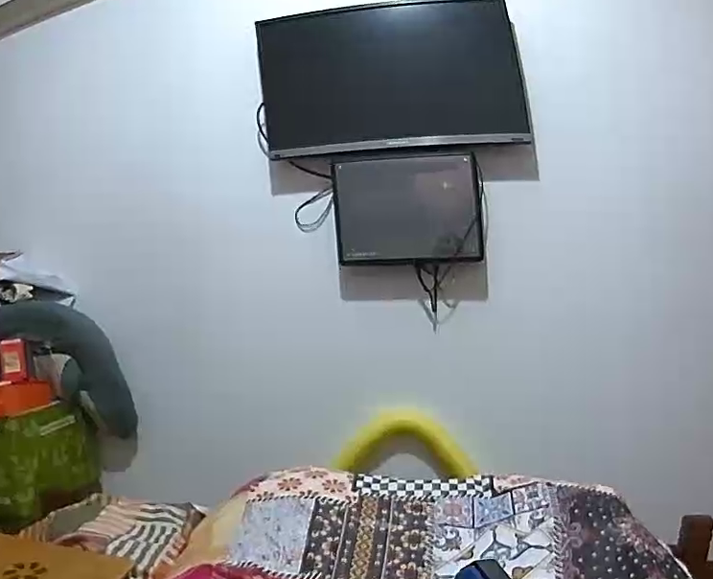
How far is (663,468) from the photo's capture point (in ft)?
5.10

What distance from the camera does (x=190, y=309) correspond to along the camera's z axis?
5.792 ft

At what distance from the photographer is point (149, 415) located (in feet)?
5.89

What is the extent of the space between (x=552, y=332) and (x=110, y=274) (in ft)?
4.48

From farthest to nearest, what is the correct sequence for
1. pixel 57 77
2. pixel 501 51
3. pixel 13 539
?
1. pixel 57 77
2. pixel 501 51
3. pixel 13 539

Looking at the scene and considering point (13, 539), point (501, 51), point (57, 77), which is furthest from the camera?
point (57, 77)

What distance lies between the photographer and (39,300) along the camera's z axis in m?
1.66

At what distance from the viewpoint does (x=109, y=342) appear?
1716 mm

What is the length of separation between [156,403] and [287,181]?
811mm

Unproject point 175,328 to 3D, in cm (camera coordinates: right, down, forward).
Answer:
(-55.7, 11.6, 177.6)

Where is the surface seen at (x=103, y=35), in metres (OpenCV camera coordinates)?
(-0.797, -0.914, 1.791)

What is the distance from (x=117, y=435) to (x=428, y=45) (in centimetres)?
152.4

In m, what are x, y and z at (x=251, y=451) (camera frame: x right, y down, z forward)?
(-0.315, 0.494, 1.740)

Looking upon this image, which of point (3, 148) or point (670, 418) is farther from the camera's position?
point (3, 148)

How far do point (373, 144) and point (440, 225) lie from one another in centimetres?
28.0

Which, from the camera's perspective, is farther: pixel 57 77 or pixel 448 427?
pixel 57 77

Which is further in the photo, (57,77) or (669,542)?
(57,77)

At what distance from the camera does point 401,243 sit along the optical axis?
62.33 inches

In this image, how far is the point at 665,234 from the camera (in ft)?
5.06

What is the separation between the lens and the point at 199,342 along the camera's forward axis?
1763mm

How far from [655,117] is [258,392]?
1.47 m

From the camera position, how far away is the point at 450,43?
1552 mm

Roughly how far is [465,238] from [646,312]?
1.874 ft
